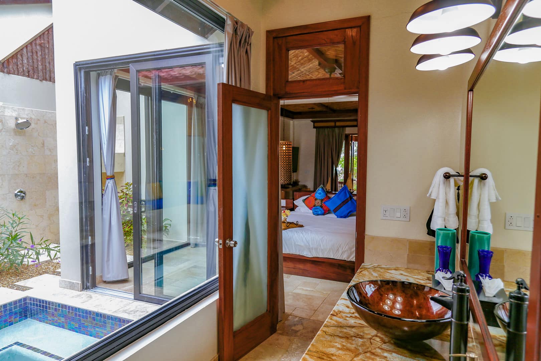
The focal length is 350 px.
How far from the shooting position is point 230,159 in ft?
7.91

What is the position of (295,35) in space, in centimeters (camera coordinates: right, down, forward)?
(22, -125, 301)

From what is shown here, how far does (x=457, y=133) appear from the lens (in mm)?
2588

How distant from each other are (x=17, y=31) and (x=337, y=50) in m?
2.20

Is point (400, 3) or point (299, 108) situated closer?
point (400, 3)

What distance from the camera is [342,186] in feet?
29.1

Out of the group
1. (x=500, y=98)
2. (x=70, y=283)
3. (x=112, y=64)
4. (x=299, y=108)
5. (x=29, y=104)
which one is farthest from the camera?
(x=299, y=108)

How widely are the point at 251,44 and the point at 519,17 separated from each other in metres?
2.44

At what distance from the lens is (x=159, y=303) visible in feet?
9.86

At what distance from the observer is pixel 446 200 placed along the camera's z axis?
2309 mm

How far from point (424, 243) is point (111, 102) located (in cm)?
279

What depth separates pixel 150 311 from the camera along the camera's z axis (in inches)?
113

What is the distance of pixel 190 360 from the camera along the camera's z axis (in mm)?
2264

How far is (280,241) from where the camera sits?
3164 millimetres

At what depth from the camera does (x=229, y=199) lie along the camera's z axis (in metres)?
2.40

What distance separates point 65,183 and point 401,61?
2553mm

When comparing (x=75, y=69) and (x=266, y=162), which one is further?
(x=266, y=162)

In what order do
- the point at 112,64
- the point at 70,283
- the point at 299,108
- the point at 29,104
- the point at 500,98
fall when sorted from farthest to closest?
the point at 299,108
the point at 112,64
the point at 70,283
the point at 29,104
the point at 500,98

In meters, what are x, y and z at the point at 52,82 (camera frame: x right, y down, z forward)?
(-1.29, -0.58, 2.05)

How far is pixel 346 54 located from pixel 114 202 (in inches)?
91.0

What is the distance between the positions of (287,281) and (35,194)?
319 cm

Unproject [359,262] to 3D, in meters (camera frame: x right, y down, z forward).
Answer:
(0.74, 0.68, 2.88)
